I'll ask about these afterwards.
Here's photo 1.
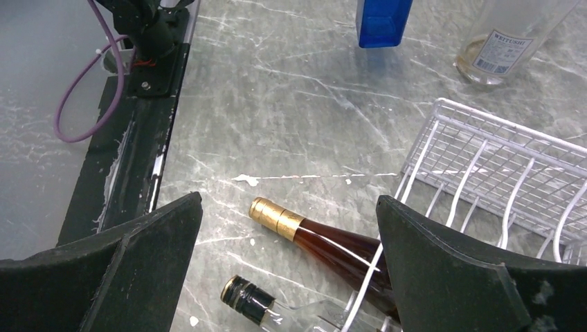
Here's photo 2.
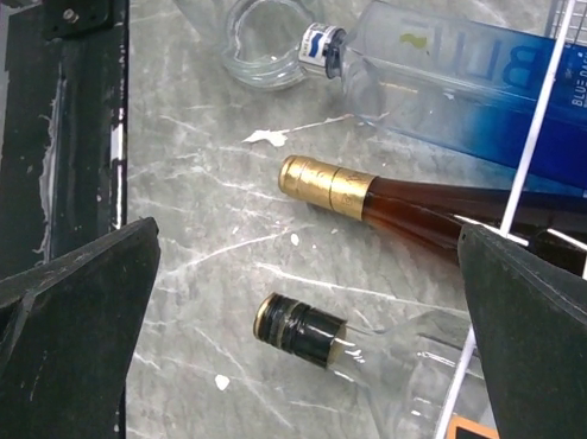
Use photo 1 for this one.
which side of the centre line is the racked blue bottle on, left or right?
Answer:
right
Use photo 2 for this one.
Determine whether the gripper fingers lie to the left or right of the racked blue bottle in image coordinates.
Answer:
left
